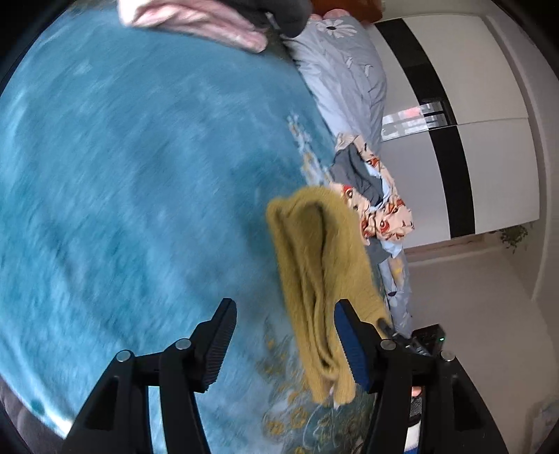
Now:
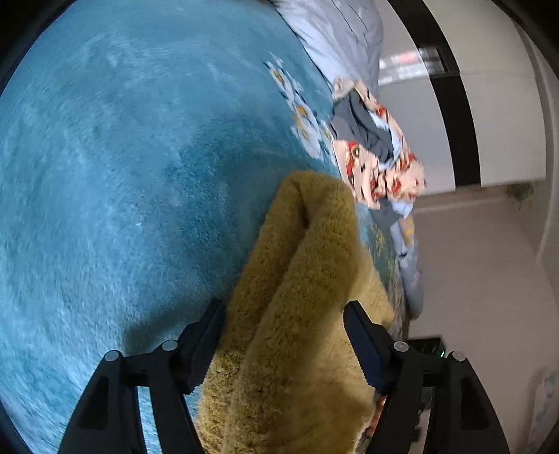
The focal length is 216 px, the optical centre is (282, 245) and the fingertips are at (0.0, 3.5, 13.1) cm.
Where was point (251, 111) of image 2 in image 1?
[274, 151]
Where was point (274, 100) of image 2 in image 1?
[290, 146]
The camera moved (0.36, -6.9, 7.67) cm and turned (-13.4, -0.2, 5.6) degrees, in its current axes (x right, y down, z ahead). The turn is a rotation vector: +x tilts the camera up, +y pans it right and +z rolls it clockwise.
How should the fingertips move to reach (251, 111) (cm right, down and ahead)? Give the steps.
Same point in image 1: (274, 151)
Lens distortion: too large to triangulate
Depth ≈ 17.5 cm
Right of the camera ≈ -3.0 cm
Down from the camera ≈ -12.7 cm
From the fingertips = (right, down, depth) − fingertips = (-3.0, -12.7, 17.5) − (0.0, 3.5, 13.1) = (-3.0, -16.2, 4.4) cm
Between the fingers? no
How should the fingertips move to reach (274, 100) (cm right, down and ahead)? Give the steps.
Same point in image 1: (290, 146)
Lens distortion: too large to triangulate
Depth ≈ 21.4 cm
Right of the camera ≈ -1.0 cm
Down from the camera ≈ -17.2 cm
From the fingertips = (right, down, depth) − fingertips = (-1.0, -17.2, 21.4) − (0.0, 3.5, 13.1) = (-1.0, -20.7, 8.3) cm
Between the fingers? no
